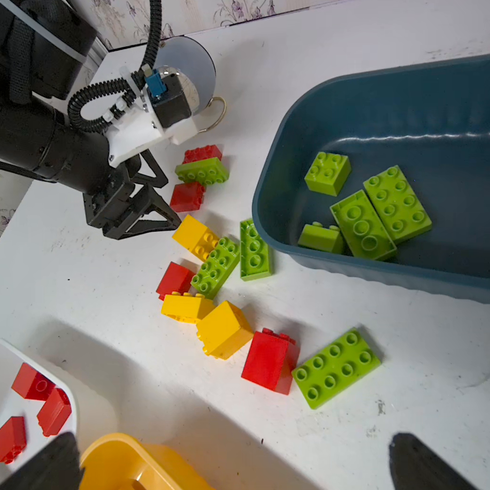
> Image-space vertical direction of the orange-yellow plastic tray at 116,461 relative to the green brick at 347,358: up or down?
down
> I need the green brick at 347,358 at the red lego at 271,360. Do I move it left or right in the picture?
left
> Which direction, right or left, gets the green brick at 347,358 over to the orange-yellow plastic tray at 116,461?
left
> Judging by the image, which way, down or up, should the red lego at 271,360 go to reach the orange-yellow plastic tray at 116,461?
down
